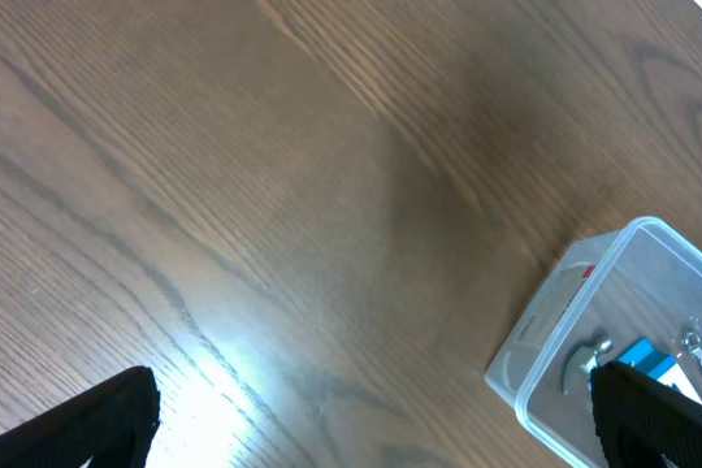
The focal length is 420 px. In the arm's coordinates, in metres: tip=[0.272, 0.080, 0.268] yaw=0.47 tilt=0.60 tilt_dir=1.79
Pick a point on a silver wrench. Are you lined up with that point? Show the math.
Silver wrench: at (690, 339)
Going straight down, the gripper lands at: (334, 312)
Gap right in the picture ≈ 0.353 m
Gap up in the picture ≈ -0.028 m
Picture right, in the arm's axes = (cos(yaw), sin(yaw)) = (cos(0.47), sin(0.47)) = (0.892, 0.453)
Picture up, in the arm's axes = (-sin(yaw), cos(yaw)) = (-0.453, 0.892)
Move = gap right × picture right + gap up × picture up = 0.353 × (0.892, 0.453) + (-0.028) × (-0.453, 0.892) = (0.328, 0.135) m
New position = tip + move = (0.272, 0.080) + (0.328, 0.135) = (0.600, 0.215) m
Distance to move = √(0.328² + 0.135²) = 0.355 m
Lined up (within 0.02 m)? 0.355 ≥ 0.02, so no
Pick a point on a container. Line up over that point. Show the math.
Container: at (633, 287)
Going straight down, the gripper lands at: (334, 312)
Gap right in the picture ≈ 0.291 m
Gap up in the picture ≈ 0.024 m
Picture right, in the arm's axes = (cos(yaw), sin(yaw)) = (cos(0.47), sin(0.47)) = (0.892, 0.453)
Picture up, in the arm's axes = (-sin(yaw), cos(yaw)) = (-0.453, 0.892)
Move = gap right × picture right + gap up × picture up = 0.291 × (0.892, 0.453) + 0.024 × (-0.453, 0.892) = (0.249, 0.153) m
New position = tip + move = (0.272, 0.080) + (0.249, 0.153) = (0.521, 0.233) m
Distance to move = √(0.249² + 0.153²) = 0.292 m
Lined up before moving (within 0.02 m)? 0.292 ≥ 0.02, so no
